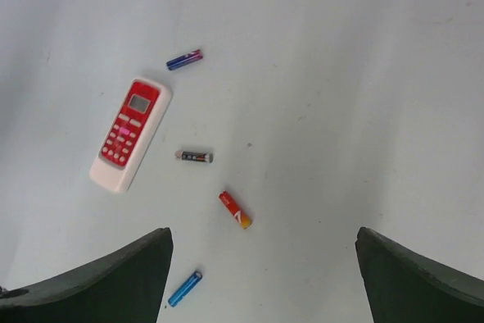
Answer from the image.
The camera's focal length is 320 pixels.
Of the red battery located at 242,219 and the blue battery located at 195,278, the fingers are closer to the red battery.
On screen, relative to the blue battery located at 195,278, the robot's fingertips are higher.
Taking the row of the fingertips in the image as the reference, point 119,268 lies below it.
